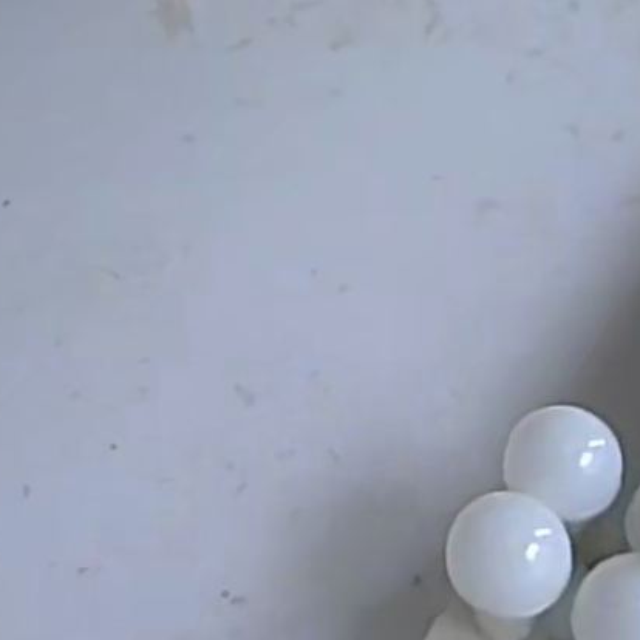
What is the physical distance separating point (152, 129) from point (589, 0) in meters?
0.442

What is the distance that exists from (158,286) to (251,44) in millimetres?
295

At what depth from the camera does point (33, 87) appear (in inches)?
43.12

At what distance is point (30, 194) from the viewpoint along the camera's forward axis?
1.012 metres

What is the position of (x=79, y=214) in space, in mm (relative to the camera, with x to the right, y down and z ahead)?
(-200, -88, 1000)

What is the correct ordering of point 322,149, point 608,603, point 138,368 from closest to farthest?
1. point 608,603
2. point 138,368
3. point 322,149

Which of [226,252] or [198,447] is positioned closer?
[198,447]

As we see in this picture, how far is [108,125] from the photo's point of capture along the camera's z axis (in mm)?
1067

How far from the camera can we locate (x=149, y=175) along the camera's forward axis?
40.54 inches

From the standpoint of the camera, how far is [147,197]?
101.4 centimetres

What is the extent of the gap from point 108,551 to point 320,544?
0.462 feet

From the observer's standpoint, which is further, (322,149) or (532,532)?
(322,149)

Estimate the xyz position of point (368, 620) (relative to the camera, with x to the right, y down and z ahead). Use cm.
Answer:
(3.1, 19.1, 76.9)

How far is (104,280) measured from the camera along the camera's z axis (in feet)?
3.130

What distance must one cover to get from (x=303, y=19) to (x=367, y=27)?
2.42 inches

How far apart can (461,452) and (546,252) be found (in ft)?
0.665

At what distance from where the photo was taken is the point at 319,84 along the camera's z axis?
1.096m

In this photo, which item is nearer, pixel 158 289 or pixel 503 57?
pixel 158 289

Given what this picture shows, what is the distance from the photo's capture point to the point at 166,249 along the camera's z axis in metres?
0.982

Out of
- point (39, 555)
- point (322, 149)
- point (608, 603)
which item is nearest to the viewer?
point (608, 603)

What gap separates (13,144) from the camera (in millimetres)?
1043

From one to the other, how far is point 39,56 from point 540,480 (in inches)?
26.77

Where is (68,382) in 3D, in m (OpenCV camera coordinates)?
(-0.185, 0.046, 0.886)
